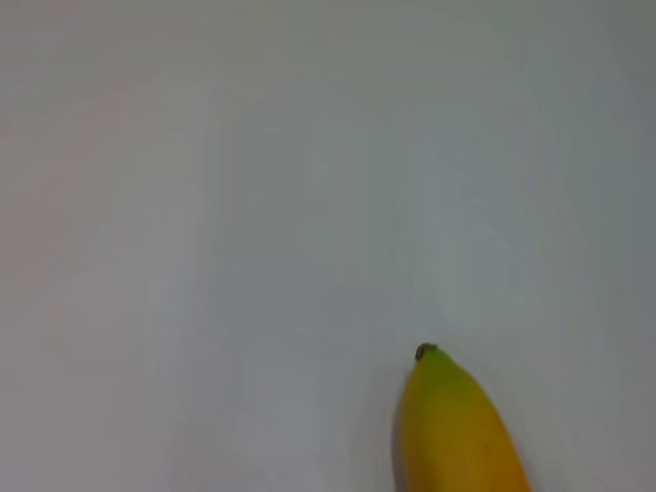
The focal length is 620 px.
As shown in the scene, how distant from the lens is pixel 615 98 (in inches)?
13.46

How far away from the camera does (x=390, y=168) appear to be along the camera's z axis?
30.3 centimetres

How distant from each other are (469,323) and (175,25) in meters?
0.233

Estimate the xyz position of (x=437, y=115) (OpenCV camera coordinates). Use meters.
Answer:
(0.060, -0.070, 0.326)

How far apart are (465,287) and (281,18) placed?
0.196m

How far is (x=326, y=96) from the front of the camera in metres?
0.329

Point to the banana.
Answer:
(455, 431)

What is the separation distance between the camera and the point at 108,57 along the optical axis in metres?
0.335

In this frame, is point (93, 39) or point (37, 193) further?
point (93, 39)

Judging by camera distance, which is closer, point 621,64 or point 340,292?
point 340,292

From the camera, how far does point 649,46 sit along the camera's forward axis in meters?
0.370

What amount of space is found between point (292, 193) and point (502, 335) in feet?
0.369

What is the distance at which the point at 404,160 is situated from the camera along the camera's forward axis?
30.7cm

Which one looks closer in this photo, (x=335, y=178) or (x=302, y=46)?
(x=335, y=178)

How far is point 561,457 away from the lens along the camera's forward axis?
228mm

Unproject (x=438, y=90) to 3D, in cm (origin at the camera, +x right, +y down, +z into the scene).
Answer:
(6.3, -8.5, 33.7)

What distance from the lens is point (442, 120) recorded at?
1.064ft

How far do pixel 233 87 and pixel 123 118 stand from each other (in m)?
0.058
